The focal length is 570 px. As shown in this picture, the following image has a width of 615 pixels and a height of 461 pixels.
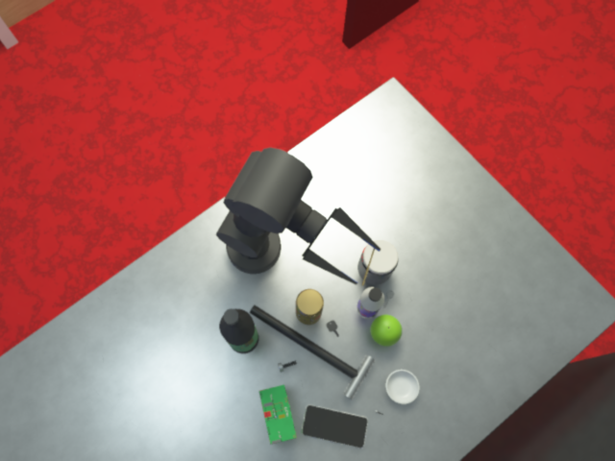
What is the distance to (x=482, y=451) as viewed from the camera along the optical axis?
1704mm

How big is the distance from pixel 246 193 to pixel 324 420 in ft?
2.09

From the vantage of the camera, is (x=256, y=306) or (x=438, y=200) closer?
(x=256, y=306)

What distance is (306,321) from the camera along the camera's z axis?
4.508 ft

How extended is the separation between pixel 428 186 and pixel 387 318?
39.9cm

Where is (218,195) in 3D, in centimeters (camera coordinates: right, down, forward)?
(-36.6, -14.4, 233.0)

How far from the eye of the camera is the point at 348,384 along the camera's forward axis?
4.481ft

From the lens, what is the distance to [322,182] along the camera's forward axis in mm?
1552

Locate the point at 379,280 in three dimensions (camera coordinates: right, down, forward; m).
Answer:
(0.176, 0.125, 1.418)

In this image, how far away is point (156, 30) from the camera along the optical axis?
8.505 ft

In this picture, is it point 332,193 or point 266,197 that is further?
point 332,193

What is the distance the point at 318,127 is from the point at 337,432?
4.711ft

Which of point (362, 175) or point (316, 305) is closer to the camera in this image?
point (316, 305)

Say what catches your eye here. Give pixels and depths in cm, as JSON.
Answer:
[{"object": "can", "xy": [308, 306], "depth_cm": 131.6}, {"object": "box", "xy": [277, 414], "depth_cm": 128.5}, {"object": "bowl", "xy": [402, 386], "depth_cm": 137.8}, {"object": "bottle", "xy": [370, 303], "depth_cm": 131.2}]

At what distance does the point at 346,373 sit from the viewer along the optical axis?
136.7 cm

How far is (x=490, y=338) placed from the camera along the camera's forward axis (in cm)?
142.4

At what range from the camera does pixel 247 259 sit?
1440 mm

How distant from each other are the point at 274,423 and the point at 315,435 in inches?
4.61
